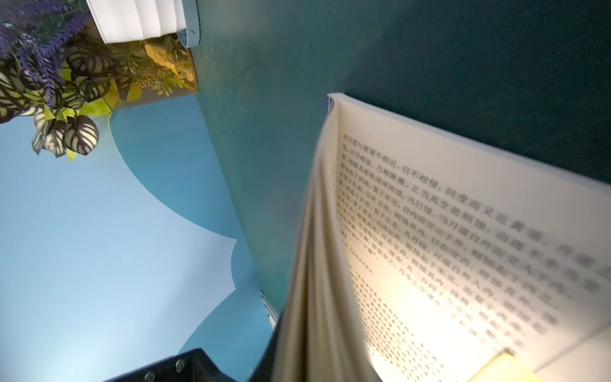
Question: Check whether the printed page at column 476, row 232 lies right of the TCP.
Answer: Yes.

